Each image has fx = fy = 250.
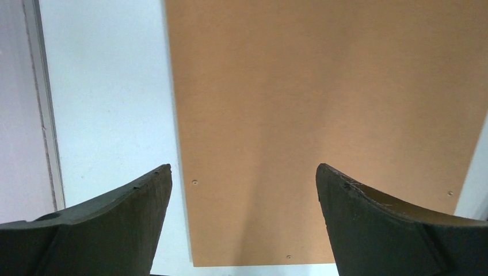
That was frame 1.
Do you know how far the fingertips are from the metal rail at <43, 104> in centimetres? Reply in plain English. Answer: Around 21.6 cm, I'd say.
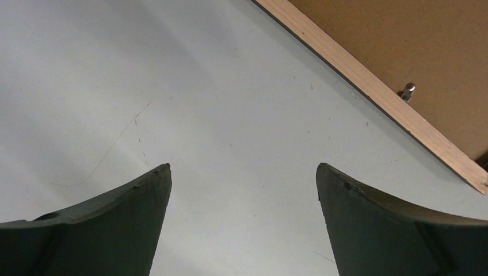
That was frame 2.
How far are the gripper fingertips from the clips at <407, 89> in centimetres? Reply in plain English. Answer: Roughly 16.1 cm.
